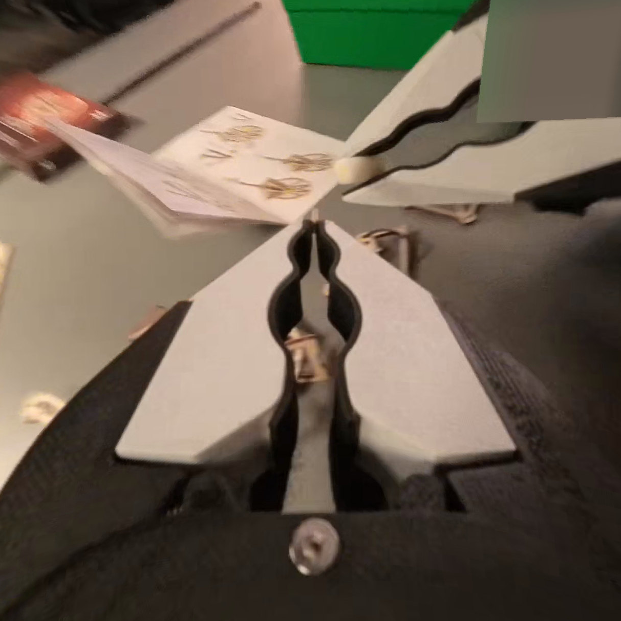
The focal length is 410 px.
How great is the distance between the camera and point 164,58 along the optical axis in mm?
463

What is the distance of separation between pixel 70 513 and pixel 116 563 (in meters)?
0.013

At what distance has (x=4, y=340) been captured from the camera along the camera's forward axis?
24.8 centimetres

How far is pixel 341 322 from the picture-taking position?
0.109 m

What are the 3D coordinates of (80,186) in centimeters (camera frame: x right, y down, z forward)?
(-18.8, -10.3, 33.2)

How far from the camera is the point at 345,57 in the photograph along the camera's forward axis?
14.35 inches

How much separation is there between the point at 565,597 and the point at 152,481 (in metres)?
0.054

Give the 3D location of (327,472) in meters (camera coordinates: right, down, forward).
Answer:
(0.007, 0.063, 0.173)

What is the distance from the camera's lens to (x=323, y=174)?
28.4 cm

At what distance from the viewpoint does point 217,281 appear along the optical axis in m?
0.102

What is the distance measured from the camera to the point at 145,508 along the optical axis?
0.061 metres

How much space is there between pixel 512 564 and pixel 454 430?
0.069ft

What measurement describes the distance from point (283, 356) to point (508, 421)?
42mm

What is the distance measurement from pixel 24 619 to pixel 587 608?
6.1 centimetres

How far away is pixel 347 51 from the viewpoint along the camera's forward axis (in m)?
0.359

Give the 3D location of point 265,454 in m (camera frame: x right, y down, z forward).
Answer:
(-0.007, 0.024, 0.073)

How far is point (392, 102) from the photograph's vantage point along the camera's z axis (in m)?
0.146
